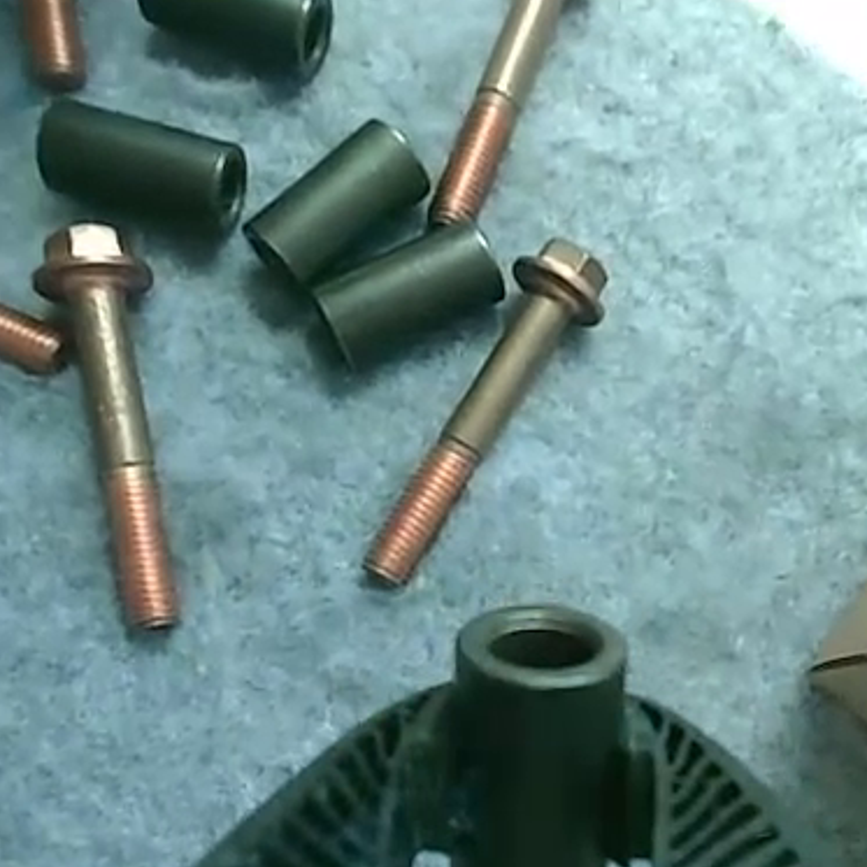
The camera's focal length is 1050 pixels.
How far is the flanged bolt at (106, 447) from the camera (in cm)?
19.3
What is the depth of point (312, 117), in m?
0.22
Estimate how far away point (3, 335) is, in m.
0.20
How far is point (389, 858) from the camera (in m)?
0.10
